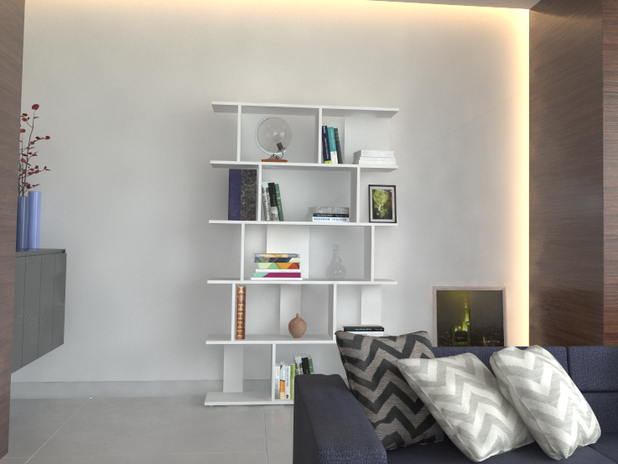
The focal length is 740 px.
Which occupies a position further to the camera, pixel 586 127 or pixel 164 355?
pixel 164 355

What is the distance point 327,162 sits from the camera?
15.1 ft

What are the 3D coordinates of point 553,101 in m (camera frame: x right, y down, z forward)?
(1.49, -0.79, 4.41)

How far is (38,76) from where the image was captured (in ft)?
15.4

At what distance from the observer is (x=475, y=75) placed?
492cm

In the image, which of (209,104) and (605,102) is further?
(209,104)

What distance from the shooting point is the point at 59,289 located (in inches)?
178

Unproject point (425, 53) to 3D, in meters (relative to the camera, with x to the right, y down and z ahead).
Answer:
(0.78, -1.20, 4.89)

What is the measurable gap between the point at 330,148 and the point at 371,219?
1.80 ft

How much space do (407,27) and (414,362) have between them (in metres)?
3.04

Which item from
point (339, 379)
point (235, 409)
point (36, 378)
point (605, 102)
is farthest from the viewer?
point (36, 378)

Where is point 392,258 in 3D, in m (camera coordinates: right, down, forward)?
(0.55, 0.17, 4.87)

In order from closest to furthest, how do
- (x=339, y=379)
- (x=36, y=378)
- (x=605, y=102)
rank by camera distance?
(x=339, y=379) → (x=605, y=102) → (x=36, y=378)

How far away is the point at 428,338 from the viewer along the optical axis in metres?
2.69

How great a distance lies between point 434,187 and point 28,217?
2545 millimetres

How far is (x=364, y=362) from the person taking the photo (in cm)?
249

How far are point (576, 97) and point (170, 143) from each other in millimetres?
2496

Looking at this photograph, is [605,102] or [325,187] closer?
[605,102]

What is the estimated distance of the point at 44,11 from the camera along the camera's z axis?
4704 mm

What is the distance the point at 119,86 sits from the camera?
4737 millimetres

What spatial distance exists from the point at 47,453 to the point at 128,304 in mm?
1337

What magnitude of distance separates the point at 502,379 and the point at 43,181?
10.9 feet

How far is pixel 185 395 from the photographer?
4.75 m
